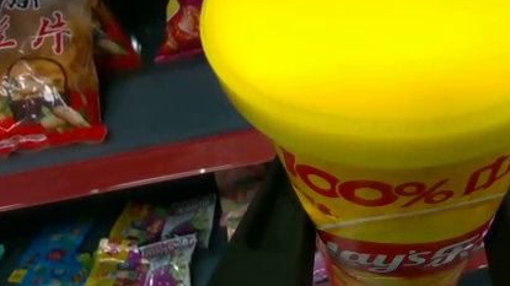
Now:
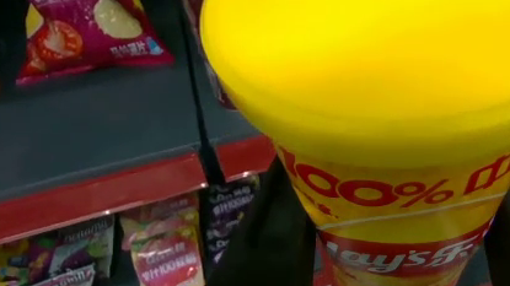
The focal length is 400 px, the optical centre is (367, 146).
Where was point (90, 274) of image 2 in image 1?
[192, 242]
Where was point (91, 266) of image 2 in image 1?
[194, 235]
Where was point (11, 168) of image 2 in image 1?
[145, 124]
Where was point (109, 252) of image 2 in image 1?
[209, 225]
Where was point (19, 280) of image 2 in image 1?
[138, 240]
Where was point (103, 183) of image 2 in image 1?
[213, 141]
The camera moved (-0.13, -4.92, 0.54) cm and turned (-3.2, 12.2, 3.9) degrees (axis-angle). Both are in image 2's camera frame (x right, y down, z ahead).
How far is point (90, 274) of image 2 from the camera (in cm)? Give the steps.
Same point in image 1: (192, 242)
Lens distortion: small
With the camera's turn undone = (192, 242) rotated by (3.2, -12.2, -3.9) degrees = (89, 245)
Parallax in y = 245 - 274 = -29 px
Pixels from centre = 245 - 146 = 99 px
Depth = (focal length × move down - pixels from centre × move ahead) / parallax = (400 × (-4.92) - 99 × 0.54) / (-29) = (-1968 - 53.46) / (-29) = -2021.46 / (-29) = 69.7 cm
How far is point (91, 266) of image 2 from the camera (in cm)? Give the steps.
Same point in image 1: (194, 235)
Lens distortion: small
With the camera's turn undone = (194, 235) rotated by (3.2, -12.2, -3.9) degrees = (91, 237)
Parallax in y = 237 - 266 = -29 px
Pixels from centre = 237 - 146 = 91 px
Depth = (focal length × move down - pixels from centre × move ahead) / parallax = (400 × (-4.92) - 91 × 0.54) / (-29) = (-1968 - 49.14) / (-29) = -2017.14 / (-29) = 69.6 cm
